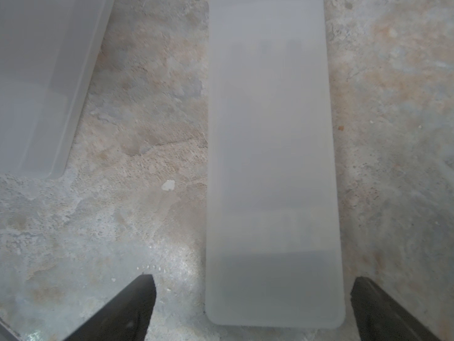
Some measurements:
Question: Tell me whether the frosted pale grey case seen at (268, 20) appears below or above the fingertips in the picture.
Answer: above

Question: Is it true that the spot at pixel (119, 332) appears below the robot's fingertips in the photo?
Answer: yes

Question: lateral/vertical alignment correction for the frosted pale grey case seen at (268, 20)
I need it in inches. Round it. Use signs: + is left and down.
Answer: 0, -4

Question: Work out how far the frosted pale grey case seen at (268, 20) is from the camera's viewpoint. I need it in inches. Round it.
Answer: 6

